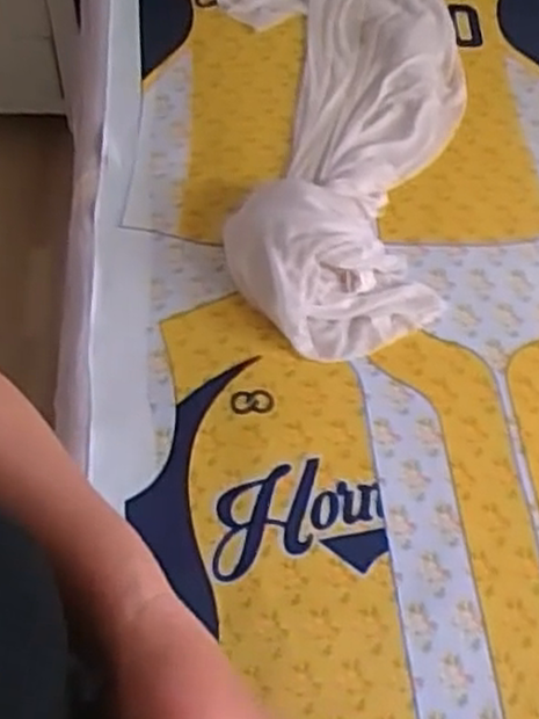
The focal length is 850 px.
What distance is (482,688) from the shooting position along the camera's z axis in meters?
0.761

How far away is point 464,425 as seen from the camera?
869 mm

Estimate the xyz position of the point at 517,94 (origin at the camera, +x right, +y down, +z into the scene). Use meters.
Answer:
(0.311, -0.333, 1.073)

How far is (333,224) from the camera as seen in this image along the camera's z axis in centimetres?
88.8

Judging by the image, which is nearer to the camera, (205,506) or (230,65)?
(205,506)

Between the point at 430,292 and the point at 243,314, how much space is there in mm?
201

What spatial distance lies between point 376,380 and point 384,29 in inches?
19.20

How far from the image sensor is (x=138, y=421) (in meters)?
0.860

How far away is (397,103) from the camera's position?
1030 millimetres

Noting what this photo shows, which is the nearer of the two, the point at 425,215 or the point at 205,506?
the point at 205,506

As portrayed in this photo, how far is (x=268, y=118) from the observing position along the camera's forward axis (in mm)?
1059

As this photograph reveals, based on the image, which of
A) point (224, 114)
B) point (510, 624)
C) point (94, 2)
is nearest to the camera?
point (510, 624)

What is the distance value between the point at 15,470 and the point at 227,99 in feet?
2.643

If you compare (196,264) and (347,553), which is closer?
(347,553)

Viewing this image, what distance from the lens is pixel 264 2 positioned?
43.45 inches

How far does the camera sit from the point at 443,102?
1.036 metres

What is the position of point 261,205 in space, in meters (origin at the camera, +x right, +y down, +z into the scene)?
(-0.009, -0.165, 0.909)

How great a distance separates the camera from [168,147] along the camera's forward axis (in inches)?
40.02

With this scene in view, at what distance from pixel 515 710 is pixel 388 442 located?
25.2cm

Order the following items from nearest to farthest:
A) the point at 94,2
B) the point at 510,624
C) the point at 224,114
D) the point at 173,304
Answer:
the point at 510,624, the point at 173,304, the point at 224,114, the point at 94,2

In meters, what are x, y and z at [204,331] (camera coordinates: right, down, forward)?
(-0.069, -0.030, 0.903)

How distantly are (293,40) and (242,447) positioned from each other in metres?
0.547
